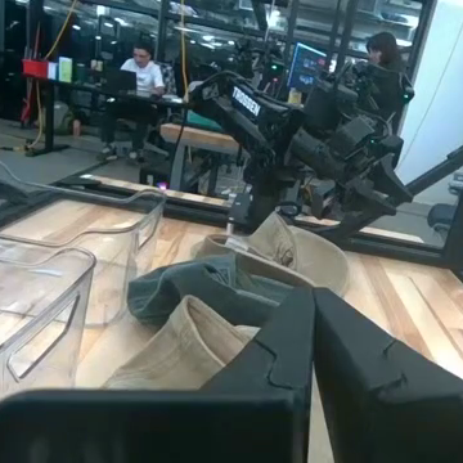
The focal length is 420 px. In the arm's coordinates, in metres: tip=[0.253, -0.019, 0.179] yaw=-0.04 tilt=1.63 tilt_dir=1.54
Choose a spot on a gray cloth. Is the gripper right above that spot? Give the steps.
Gray cloth: pixel (242, 295)
Going straight down, the gripper lands: below the image
Offset right in the image ≈ -0.024 m
Offset up in the image ≈ 0.231 m
Image right, in the arm's axes = (cos(yaw), sin(yaw)) = (cos(-0.04), sin(-0.04)) = (0.999, -0.040)
Image up, in the arm's axes = (-sin(yaw), cos(yaw)) = (0.040, 0.999)
Move = offset right × image right + offset up × image up = -0.024 × (0.999, -0.040) + 0.231 × (0.040, 0.999) = (-0.015, 0.232) m
New position = tip + move = (0.253, -0.019) + (-0.015, 0.232) = (0.238, 0.213) m
Length of the move = √((-0.015)² + 0.232²) = 0.232 m
Lined up (within 0.02 m)? 0.232 ≥ 0.02, so no
